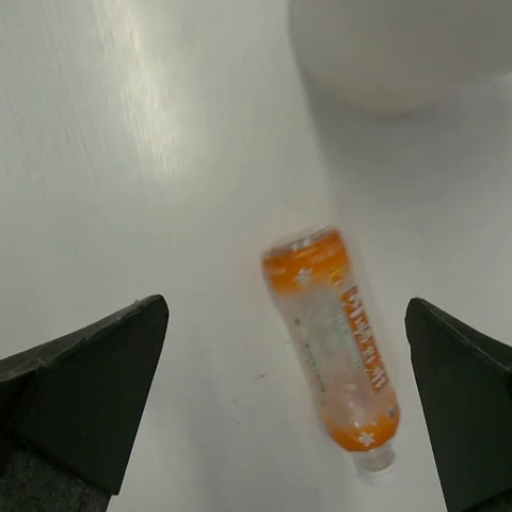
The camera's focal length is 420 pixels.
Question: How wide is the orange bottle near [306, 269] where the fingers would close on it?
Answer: 5.9cm

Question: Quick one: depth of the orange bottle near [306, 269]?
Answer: 29.5cm

